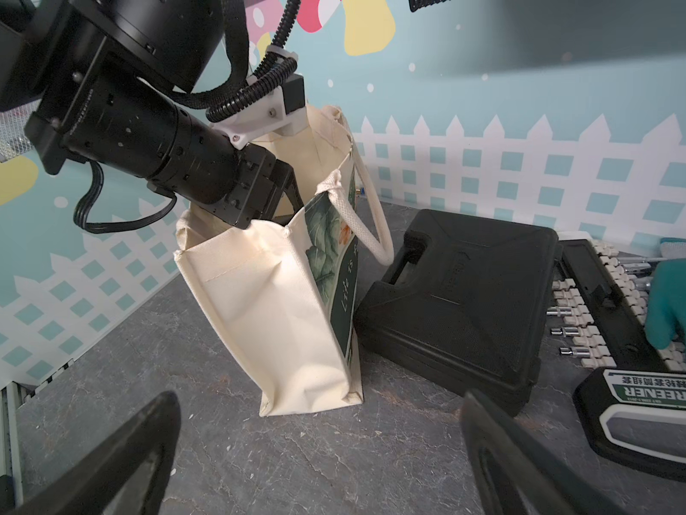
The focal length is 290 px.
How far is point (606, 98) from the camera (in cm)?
35.8
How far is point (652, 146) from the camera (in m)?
0.35
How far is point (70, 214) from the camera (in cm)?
55.1
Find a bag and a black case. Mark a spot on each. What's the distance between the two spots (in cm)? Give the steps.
Bag: pixel (272, 276), depth ≈ 25.6 cm
Black case: pixel (455, 324), depth ≈ 31.9 cm
Difference in the image plane ≈ 20.0 cm
Depth difference = 31.9 - 25.6 = 6.3 cm
Straight-line distance = √(difference in the image plane² + depth difference²) = √(20.0² + 6.3²) = 21.0 cm
